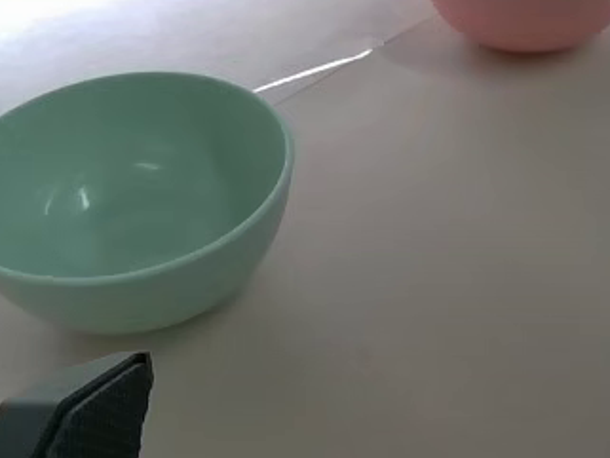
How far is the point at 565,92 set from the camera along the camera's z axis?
39.3 cm

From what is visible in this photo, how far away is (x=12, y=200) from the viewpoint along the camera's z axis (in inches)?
12.08

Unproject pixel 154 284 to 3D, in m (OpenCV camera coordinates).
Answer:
(-0.048, 0.018, 0.240)

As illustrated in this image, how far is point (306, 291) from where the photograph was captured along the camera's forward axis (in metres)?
0.295

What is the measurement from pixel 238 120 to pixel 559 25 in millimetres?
184

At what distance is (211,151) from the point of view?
1.052 feet

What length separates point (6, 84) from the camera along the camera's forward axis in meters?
0.441

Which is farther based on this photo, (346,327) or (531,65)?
(531,65)

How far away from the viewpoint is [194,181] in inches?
12.80

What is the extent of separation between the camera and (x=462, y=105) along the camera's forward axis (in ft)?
1.281

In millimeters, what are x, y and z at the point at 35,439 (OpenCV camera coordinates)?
(-25, 20, 70)

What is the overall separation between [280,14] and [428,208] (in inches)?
8.14

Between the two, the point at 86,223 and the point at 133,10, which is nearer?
the point at 86,223

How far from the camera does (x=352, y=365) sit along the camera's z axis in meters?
0.263

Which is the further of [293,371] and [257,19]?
[257,19]

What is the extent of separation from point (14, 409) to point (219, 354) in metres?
0.200

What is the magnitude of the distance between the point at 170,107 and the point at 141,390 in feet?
0.793

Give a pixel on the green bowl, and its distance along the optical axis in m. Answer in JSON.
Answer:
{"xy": [120, 198], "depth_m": 0.325}
